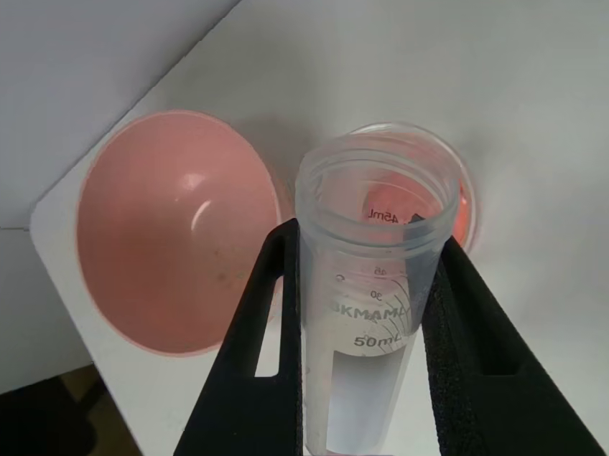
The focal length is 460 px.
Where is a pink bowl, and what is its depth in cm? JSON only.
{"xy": [177, 209], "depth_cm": 34.4}
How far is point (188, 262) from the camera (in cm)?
35.1
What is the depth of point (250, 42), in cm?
34.3
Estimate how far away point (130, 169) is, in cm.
31.3
